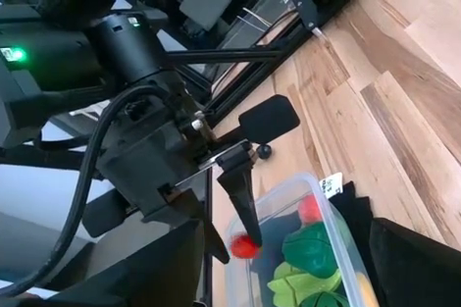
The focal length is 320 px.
How would the gripper need to translate, in its own coordinates, for its tips to touch the red cherry at x=245, y=250?
Left: 24 millimeters, down: 84 millimeters, forward: 115 millimeters.
From the wrist camera, does the small white tag at x=332, y=181 show up left or right of the gripper?
Right.
Along the gripper's forward direction, how far do the fingertips have left to the small white tag at x=332, y=181?
264 millimeters.
